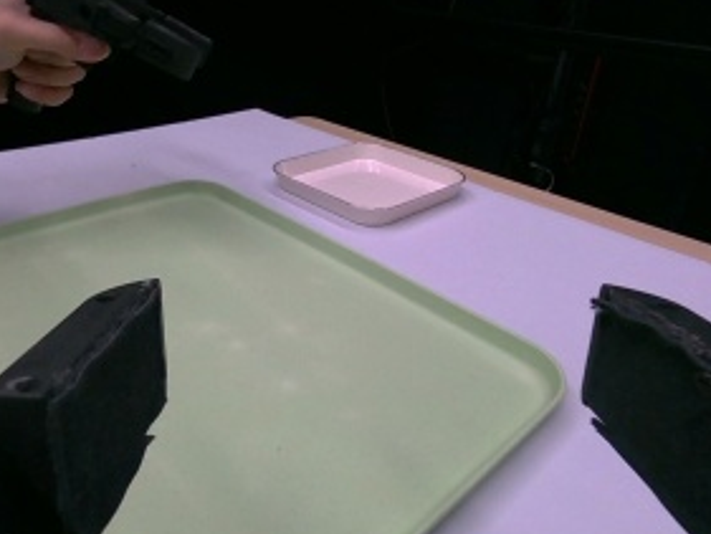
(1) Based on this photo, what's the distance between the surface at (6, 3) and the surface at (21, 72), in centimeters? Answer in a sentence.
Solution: Taking depth into account, the surface at (6, 3) and the surface at (21, 72) are 4.5 centimeters apart.
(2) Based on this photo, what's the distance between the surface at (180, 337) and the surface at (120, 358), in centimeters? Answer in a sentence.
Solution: Taking depth into account, the surface at (180, 337) and the surface at (120, 358) are 25.6 centimeters apart.
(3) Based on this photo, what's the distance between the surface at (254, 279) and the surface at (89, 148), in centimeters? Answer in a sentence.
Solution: Taking depth into account, the surface at (254, 279) and the surface at (89, 148) are 37.0 centimeters apart.
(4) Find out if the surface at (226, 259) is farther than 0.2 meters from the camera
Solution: Yes
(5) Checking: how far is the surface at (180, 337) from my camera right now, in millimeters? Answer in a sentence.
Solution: The surface at (180, 337) lies at roughly 319 millimeters from the camera.
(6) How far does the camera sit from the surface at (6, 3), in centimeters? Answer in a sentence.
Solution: The surface at (6, 3) has a depth from the camera of 36.2 centimeters.
